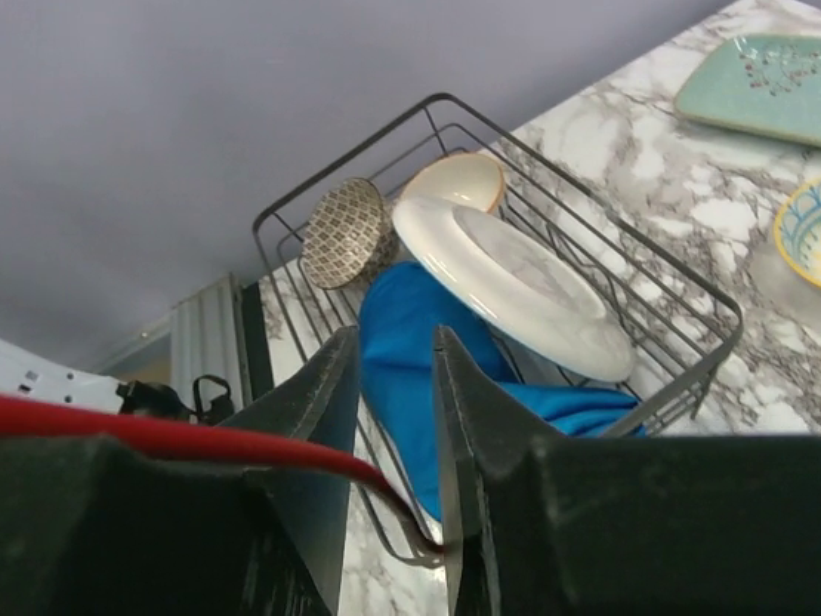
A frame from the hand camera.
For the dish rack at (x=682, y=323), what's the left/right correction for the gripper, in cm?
right by 21.9 cm
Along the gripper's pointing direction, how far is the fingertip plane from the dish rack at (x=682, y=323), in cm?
17.9 cm
